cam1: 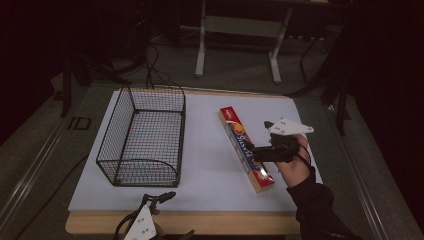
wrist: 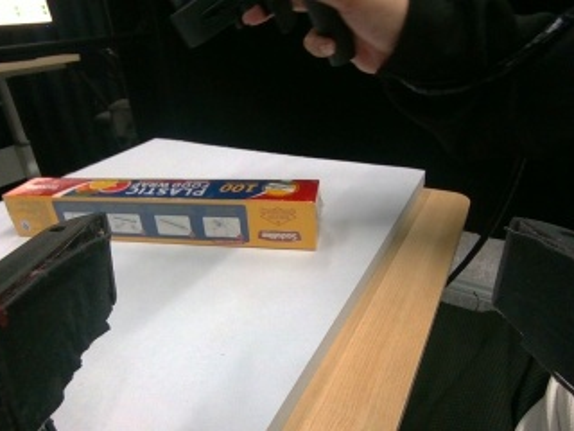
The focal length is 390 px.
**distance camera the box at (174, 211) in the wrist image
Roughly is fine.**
38 centimetres

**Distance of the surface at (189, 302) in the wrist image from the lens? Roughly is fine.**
32 centimetres

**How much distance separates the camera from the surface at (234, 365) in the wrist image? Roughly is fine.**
26 centimetres

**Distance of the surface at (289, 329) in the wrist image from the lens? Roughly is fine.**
29 centimetres

